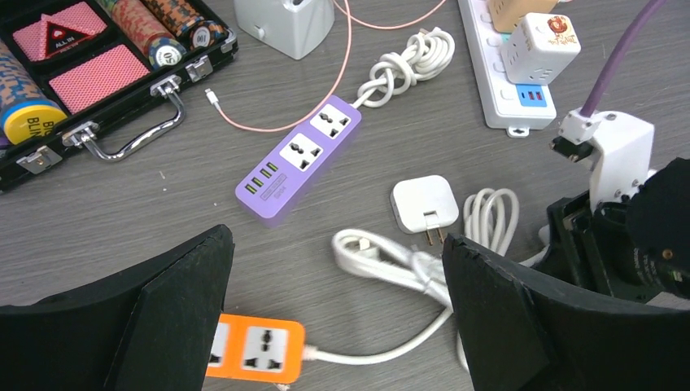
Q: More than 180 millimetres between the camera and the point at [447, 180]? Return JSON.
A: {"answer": true}
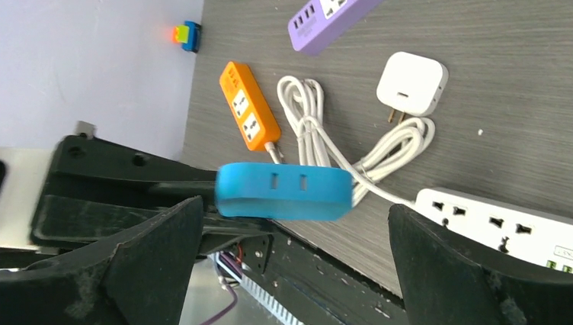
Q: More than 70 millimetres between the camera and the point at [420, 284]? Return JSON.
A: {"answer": true}
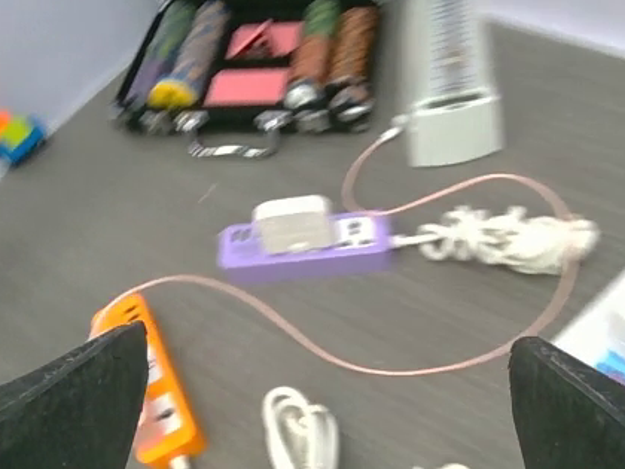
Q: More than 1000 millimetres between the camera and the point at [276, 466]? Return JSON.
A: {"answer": false}
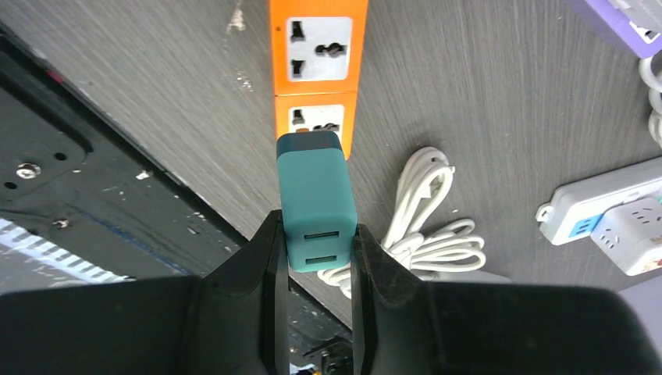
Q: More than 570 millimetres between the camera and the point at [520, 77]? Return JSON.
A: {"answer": false}
